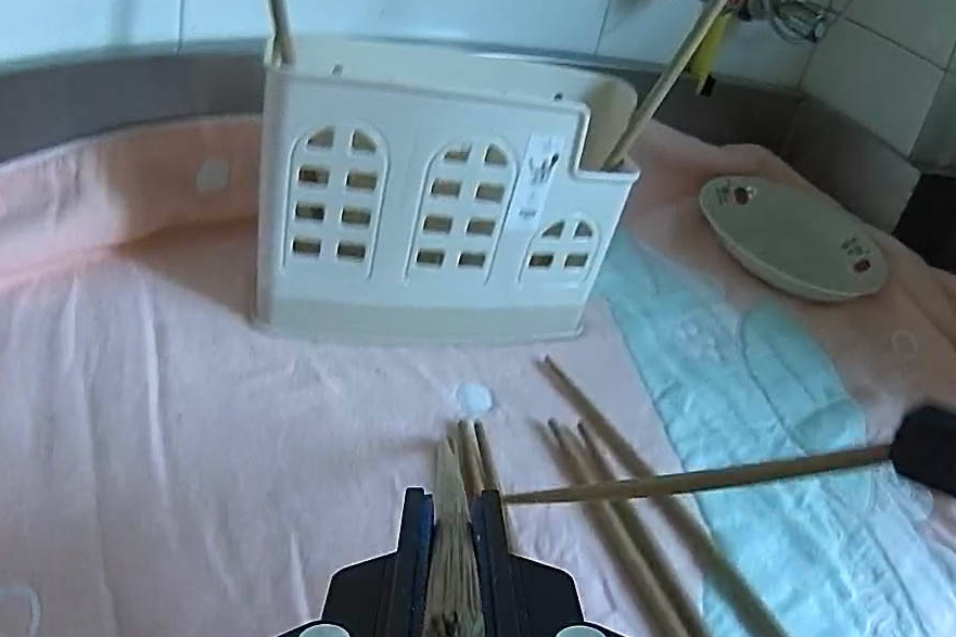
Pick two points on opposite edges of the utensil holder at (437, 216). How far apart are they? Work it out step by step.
Actual size ≈ 15.7 cm
Edge pixels: (438, 342), (453, 49)
Size in the image = √((453 − 438)² + (342 − 49)²) = 293 px
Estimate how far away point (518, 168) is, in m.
0.307
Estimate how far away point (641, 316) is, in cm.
42.9
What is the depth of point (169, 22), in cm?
34.6
